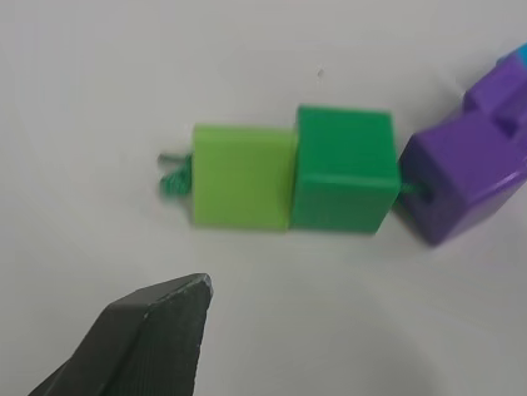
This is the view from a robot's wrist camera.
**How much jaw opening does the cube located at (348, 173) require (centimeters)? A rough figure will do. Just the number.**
3

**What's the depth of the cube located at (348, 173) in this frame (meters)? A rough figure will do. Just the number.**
0.15

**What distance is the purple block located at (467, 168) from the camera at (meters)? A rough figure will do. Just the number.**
0.15

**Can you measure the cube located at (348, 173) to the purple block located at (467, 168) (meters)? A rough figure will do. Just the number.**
0.04

